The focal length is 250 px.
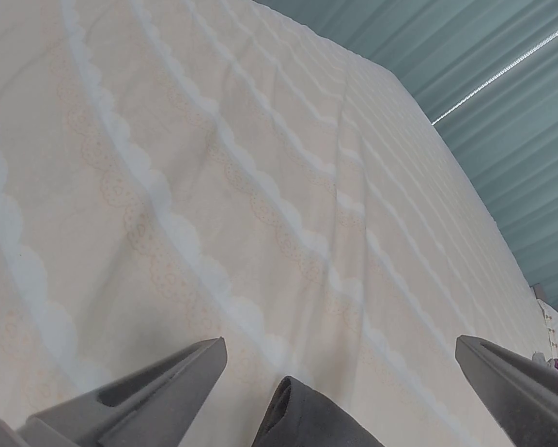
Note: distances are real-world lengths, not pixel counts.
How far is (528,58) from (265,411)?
65.82 inches

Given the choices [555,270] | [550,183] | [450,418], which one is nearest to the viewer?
[450,418]

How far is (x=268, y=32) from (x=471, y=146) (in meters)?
1.309

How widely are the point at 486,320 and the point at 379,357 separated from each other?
12.86 inches

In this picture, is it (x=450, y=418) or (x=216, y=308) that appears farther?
(x=450, y=418)

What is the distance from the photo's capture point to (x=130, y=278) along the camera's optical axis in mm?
117

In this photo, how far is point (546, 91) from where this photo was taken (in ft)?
2.347

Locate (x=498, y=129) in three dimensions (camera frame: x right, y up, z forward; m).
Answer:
(1.146, 0.524, 0.962)

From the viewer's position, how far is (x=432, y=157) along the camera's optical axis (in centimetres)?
60.7

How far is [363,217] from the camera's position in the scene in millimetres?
242

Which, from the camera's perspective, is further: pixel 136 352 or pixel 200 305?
pixel 200 305

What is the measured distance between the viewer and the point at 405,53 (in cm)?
114.2

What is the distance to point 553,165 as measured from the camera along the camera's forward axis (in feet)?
2.668

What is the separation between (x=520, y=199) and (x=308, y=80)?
147.2 cm

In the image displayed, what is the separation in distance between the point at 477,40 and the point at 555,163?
2.664 feet

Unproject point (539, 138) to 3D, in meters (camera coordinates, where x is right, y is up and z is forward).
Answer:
(1.340, 0.468, 0.824)

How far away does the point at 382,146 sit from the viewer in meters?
0.388

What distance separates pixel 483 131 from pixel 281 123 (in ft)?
4.564

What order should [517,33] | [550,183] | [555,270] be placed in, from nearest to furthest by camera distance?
[517,33] → [550,183] → [555,270]

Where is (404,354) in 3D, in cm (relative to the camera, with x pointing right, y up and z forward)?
(10.6, -11.9, 18.8)

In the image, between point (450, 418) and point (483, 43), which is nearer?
point (450, 418)

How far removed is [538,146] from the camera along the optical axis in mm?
841

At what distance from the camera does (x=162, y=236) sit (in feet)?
0.444
